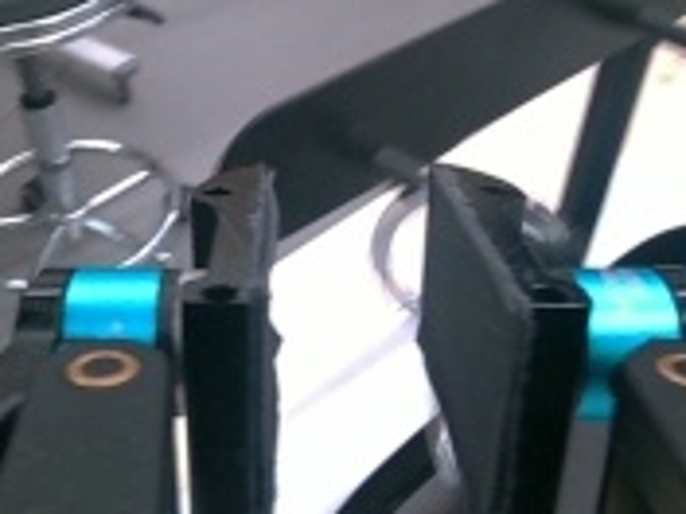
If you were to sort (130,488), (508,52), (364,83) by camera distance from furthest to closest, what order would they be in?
(508,52) > (364,83) > (130,488)

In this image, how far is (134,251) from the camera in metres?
1.26

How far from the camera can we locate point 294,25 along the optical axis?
1.83 meters

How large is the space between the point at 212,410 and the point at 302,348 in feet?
0.88

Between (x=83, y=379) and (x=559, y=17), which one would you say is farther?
(x=559, y=17)

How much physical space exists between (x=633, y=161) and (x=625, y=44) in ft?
0.85

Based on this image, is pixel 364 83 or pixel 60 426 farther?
pixel 364 83

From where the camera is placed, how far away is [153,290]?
9.0cm

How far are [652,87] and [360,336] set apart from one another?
0.829ft

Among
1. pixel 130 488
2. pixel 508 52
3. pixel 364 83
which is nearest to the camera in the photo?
pixel 130 488

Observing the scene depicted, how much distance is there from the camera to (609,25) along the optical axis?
18.5cm

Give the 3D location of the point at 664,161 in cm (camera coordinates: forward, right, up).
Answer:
(43.7, 16.0, 4.8)

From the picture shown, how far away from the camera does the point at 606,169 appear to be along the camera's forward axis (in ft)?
0.76

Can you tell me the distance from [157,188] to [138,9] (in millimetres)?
669

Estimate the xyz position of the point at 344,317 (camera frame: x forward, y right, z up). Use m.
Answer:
(0.365, 0.000, -0.026)

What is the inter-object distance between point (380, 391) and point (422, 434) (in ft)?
0.20

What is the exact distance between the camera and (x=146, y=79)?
1.66 meters

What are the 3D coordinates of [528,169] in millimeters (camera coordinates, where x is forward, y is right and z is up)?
(440, 94, 45)

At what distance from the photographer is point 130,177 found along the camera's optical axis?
1.40 metres

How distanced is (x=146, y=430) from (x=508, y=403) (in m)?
0.04

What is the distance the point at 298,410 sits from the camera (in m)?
0.33

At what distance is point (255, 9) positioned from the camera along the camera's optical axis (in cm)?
188.3
